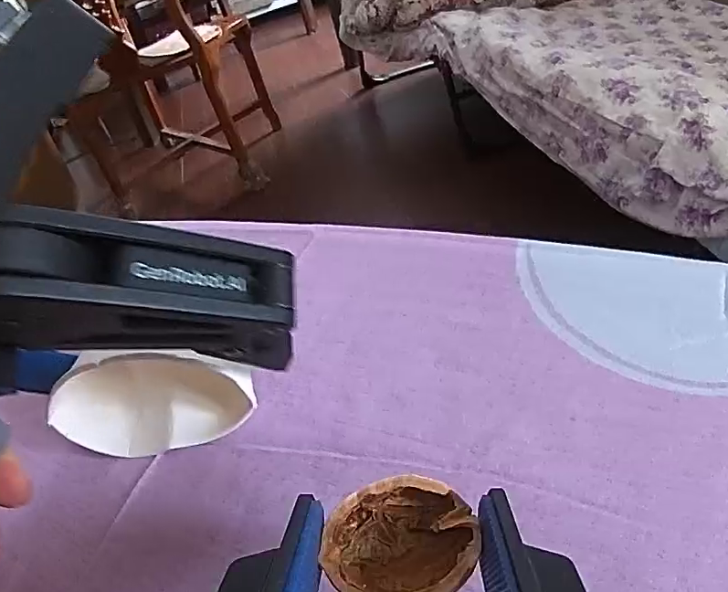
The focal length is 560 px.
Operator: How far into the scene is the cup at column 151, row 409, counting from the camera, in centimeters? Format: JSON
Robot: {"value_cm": 21.4}
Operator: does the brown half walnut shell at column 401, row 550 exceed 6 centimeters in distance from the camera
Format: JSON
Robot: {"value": true}
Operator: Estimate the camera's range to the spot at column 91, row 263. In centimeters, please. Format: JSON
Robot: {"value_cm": 10.6}
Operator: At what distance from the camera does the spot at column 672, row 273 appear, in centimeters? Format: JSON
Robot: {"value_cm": 21.0}
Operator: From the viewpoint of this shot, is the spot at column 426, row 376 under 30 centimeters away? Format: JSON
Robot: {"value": true}
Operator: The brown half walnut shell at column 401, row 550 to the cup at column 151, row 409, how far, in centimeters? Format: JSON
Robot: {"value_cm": 13.7}
